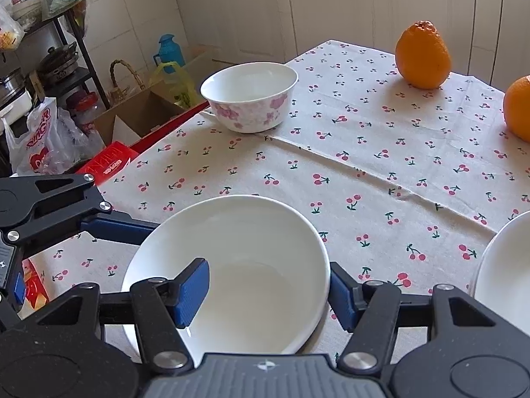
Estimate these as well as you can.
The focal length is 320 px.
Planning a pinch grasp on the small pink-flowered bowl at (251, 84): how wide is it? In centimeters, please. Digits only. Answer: 8.8
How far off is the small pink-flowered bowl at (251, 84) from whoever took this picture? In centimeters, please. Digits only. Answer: 39.5
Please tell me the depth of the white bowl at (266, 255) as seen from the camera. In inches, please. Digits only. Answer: 6.7
